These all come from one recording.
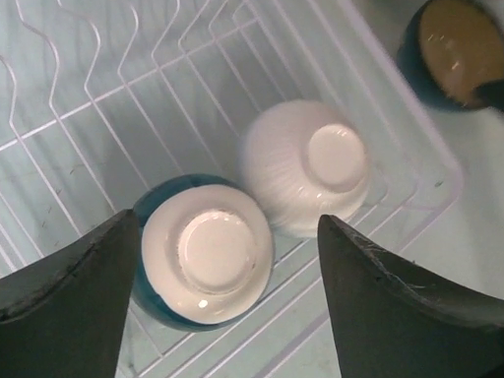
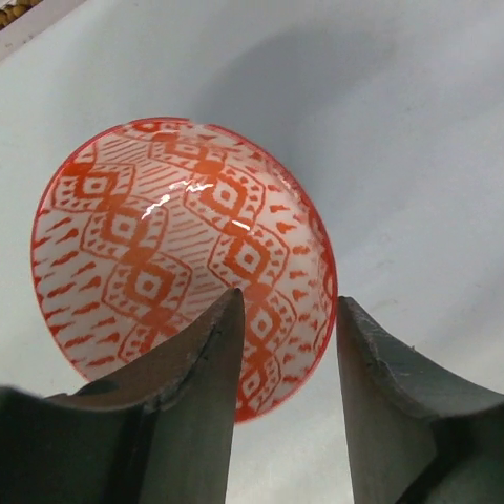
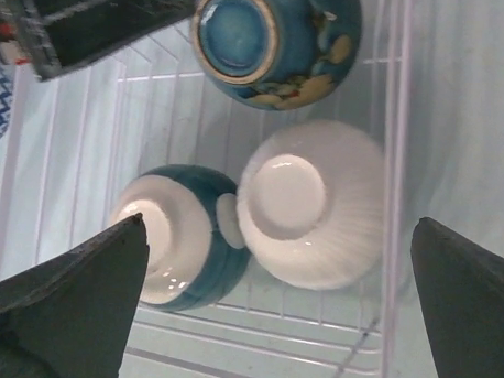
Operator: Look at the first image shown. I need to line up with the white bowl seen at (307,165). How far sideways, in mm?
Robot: Close to 59 mm right.
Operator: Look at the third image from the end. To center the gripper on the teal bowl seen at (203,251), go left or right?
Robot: Pretty sure it's left.
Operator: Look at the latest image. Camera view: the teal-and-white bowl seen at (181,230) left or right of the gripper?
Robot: Pretty sure it's left.
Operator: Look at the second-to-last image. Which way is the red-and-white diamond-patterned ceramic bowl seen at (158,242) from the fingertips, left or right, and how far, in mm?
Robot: That's 44 mm left.
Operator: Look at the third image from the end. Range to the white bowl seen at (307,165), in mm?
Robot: Depth: 307 mm.
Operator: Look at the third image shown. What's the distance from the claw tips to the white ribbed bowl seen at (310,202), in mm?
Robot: The gap is 129 mm.
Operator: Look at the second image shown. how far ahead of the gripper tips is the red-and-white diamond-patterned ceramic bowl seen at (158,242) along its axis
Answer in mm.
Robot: Close to 22 mm.
